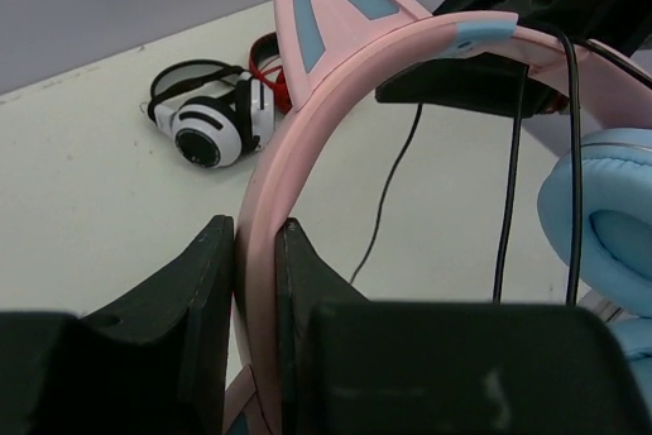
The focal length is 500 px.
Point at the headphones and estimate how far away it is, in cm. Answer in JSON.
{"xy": [212, 130], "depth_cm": 61.6}
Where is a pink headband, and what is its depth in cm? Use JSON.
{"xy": [362, 48], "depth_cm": 13.8}
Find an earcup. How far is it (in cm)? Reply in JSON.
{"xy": [628, 165], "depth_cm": 16.7}
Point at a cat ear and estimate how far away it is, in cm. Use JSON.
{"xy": [334, 4], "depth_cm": 13.9}
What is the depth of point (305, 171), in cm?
13.1
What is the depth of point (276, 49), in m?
0.81
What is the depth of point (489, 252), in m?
0.66
